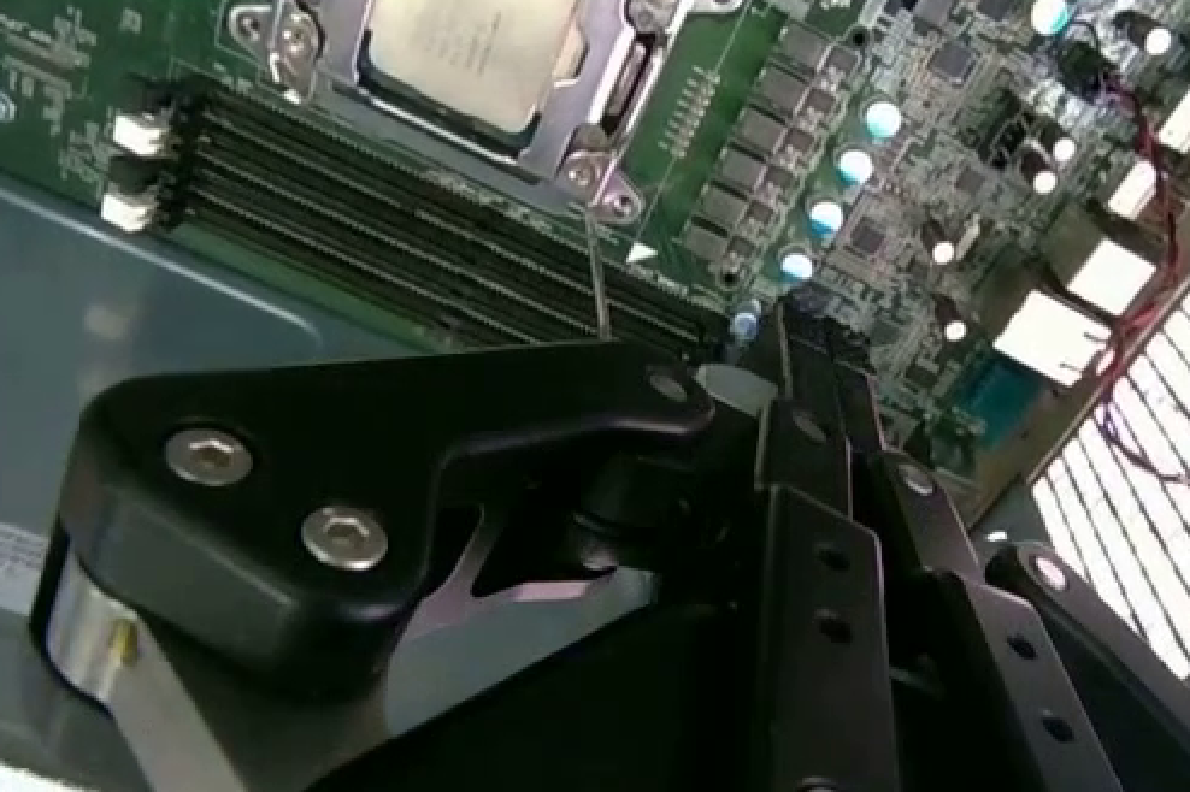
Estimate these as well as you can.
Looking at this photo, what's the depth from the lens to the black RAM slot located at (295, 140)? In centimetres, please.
22.9 centimeters
